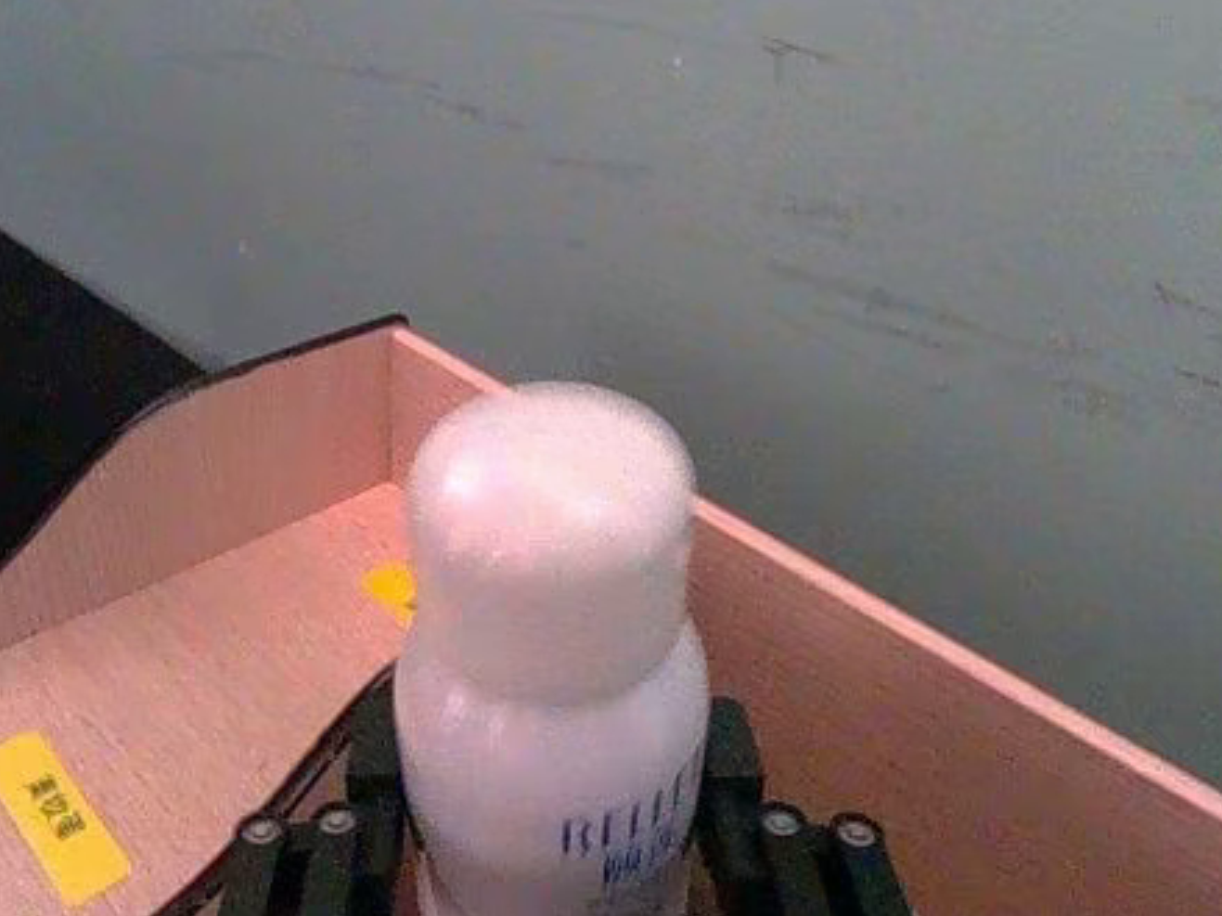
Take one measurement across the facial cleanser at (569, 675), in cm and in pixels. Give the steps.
True size ≈ 3.8 cm
Edge pixels: (395, 682), (706, 671)
Size in pixels = √((706 − 395)² + (682 − 671)²) = 311 px
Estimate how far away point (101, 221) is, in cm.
62.6
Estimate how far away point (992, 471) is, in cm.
29.1
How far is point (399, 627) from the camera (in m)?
0.291
